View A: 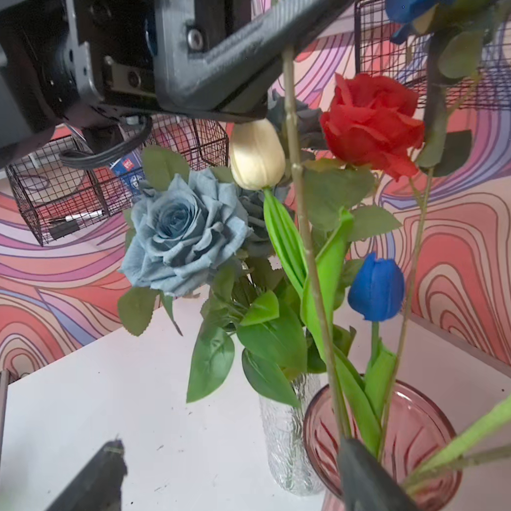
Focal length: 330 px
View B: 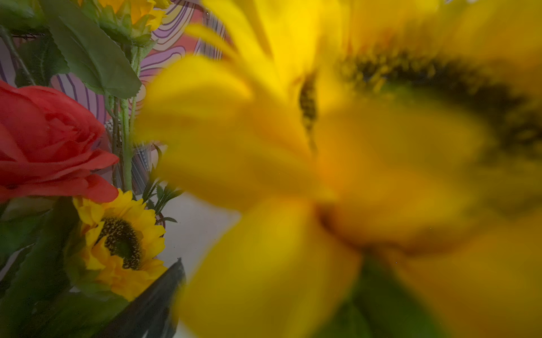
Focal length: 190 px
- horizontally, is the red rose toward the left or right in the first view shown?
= right
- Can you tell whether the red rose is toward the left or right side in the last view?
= left
